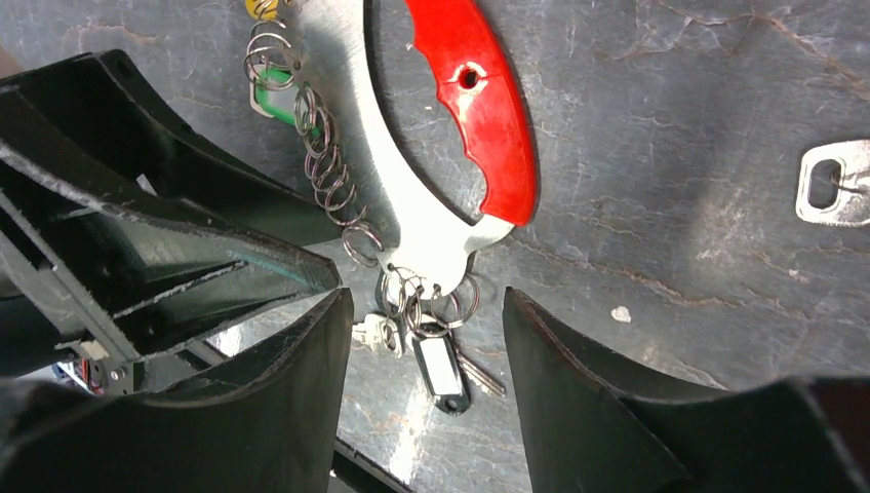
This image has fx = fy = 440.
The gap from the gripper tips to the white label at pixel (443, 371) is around 8cm.
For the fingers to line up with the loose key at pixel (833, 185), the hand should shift 12cm to the right.
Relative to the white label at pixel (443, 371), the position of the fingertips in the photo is higher.
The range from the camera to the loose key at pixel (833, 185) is 13cm.
